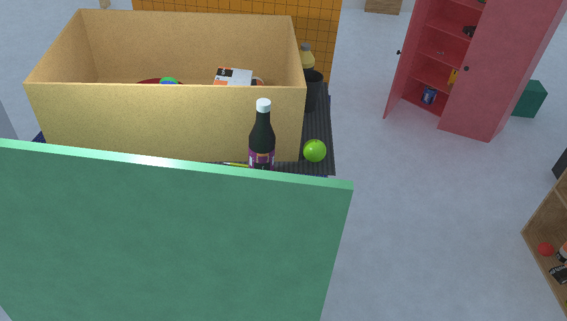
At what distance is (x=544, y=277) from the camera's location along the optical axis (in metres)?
1.817

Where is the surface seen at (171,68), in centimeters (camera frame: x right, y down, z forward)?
(-35.2, -28.9, 128.4)

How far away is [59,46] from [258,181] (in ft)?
2.324

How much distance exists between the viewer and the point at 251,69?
1.307m

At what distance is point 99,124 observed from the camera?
3.062ft

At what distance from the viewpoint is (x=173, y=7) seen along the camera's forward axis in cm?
154.4

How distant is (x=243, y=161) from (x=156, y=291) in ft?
1.199

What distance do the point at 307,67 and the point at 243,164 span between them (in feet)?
1.324

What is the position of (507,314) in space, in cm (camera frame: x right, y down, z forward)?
(91.5, 63.0, 166.9)

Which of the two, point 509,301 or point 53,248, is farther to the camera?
point 509,301

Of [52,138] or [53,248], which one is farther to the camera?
[52,138]

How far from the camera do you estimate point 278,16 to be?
119.8 cm

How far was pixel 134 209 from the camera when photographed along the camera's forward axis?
716 millimetres

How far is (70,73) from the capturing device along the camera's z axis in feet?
3.520

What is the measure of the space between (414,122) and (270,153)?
76.96 inches

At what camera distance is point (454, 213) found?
2.068 m

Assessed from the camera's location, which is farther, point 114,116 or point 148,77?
point 148,77
